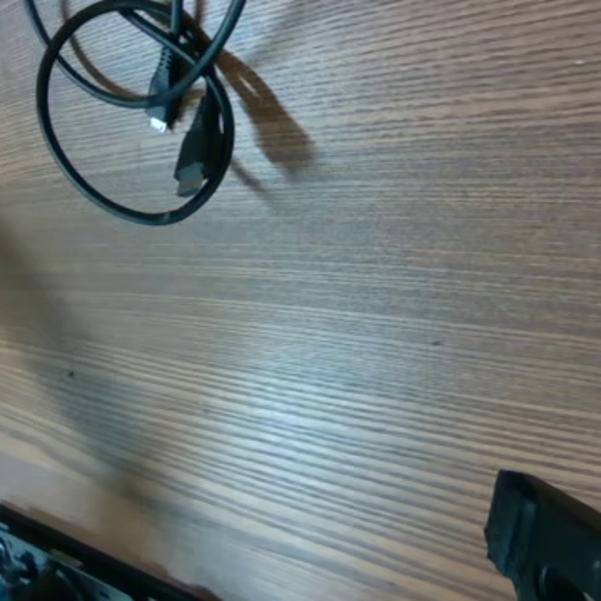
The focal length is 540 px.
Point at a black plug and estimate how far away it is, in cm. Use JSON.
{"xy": [201, 147], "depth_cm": 23.5}
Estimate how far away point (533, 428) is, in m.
0.239
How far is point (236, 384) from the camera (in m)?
0.331
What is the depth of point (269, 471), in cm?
34.3
